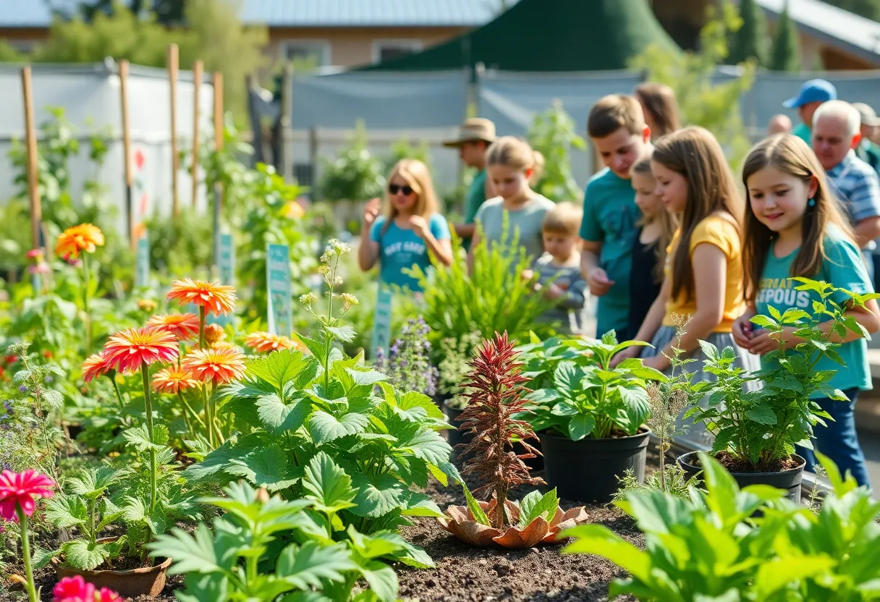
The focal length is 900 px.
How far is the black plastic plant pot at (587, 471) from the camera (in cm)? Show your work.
Edge pixels: (544, 468), (645, 466)
Physical span ≈ 28.1 cm
Span in the image = √((645 - 544)² + (468 - 466)²) = 101 px
Depth = focal length · physical span / span in the image = 900 · 28.1 / 101 = 250.4 cm
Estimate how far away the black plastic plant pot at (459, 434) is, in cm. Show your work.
Edge pixels: (452, 407), (457, 464)
Physical span ≈ 20.2 cm
Span in the image = √((457 - 452)² + (464 - 407)²) = 57 px
Depth = focal length · physical span / span in the image = 900 · 20.2 / 57 = 318.9 cm
